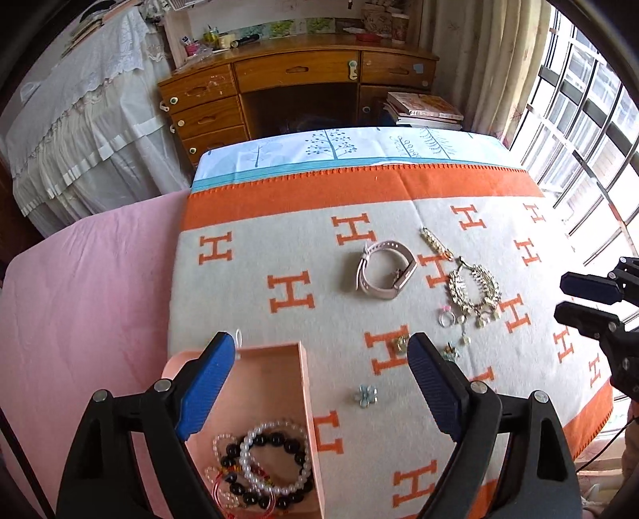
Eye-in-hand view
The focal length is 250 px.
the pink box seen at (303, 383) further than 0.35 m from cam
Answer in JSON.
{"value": false}
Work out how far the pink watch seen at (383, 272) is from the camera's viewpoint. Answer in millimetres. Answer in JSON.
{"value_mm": 265}
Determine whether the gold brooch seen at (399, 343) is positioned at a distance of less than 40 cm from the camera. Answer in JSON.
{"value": true}
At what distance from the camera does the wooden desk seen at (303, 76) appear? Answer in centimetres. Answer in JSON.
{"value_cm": 74.6}
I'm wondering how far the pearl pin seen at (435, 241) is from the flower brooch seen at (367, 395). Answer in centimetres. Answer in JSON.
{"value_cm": 19.4}
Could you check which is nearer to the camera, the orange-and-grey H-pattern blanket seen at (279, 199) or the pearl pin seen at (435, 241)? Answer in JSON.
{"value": "pearl pin"}
